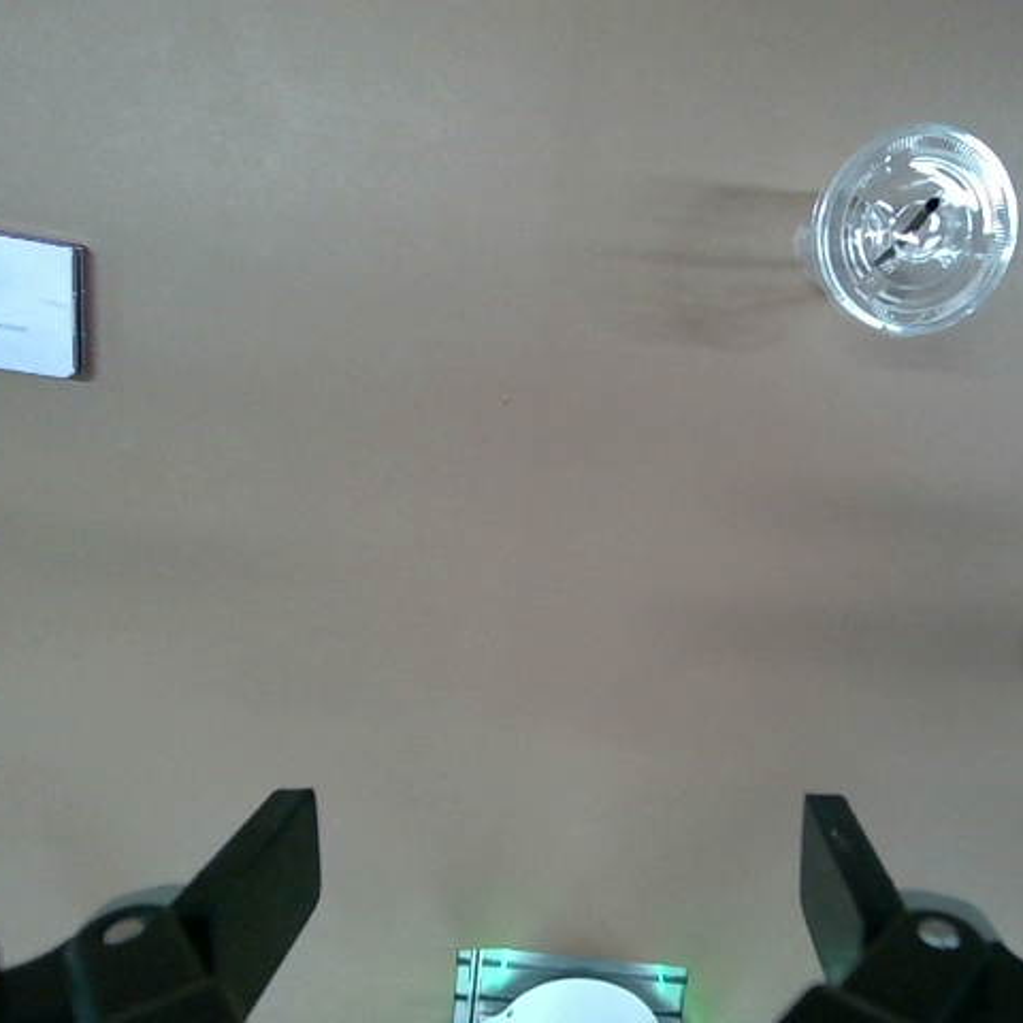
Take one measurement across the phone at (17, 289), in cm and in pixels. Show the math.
Real size ≈ 8.5 cm
Edges: (17, 235), (17, 371)
Apparent size = 371 - 235 = 136 px
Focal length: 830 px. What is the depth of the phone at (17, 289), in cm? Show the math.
Distance = focal length × real size / apparent size = 830 × 8.5 / 136 = 51.9 cm
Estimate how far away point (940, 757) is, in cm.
64.7
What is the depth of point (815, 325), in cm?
55.1
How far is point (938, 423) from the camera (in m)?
0.571
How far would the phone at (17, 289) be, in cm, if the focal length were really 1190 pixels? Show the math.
Distance = focal length × real size / apparent size = 1190 × 8.5 / 136 = 74.4 cm
